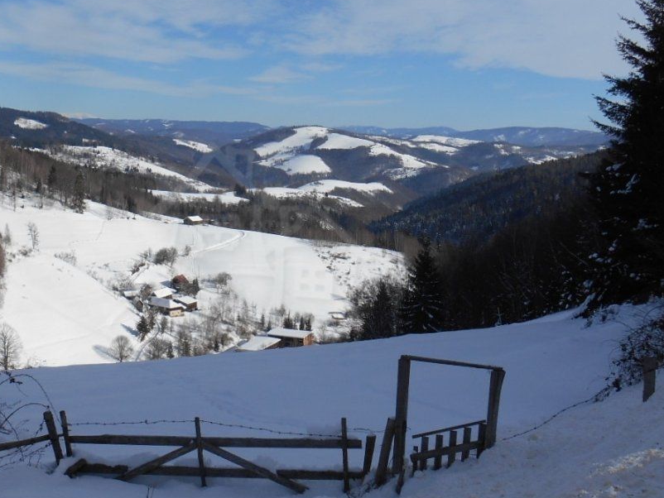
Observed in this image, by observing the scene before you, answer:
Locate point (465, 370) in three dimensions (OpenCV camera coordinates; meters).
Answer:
(3.42, 3.20, 16.39)

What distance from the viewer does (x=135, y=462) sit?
6.81 m

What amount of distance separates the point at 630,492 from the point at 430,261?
35.3 meters

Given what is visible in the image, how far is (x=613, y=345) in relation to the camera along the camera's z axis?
55.5 ft

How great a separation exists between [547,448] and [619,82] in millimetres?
14677

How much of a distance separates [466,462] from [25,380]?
1053 cm

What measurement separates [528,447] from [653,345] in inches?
300

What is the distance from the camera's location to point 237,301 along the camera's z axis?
251 feet

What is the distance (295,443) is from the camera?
264 inches

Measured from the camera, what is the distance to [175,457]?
6.70 meters

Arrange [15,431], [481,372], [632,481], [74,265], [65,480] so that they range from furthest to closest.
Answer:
[74,265] > [481,372] > [15,431] > [65,480] > [632,481]

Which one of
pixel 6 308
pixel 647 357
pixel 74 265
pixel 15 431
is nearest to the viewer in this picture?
pixel 15 431

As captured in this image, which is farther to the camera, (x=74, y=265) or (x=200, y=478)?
(x=74, y=265)

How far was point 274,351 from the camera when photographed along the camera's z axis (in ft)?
61.4

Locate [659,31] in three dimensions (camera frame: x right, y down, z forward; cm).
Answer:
(931, -635, 1854)

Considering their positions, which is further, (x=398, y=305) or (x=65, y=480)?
(x=398, y=305)

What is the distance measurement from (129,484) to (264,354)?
11.9 metres

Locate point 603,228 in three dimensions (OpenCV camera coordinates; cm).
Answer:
(867, -69, 2079)

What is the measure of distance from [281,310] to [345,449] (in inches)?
2665

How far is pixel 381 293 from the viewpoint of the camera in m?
51.0

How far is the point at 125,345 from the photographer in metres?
49.2

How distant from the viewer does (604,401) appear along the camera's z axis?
416 inches

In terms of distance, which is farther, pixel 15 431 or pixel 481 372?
pixel 481 372
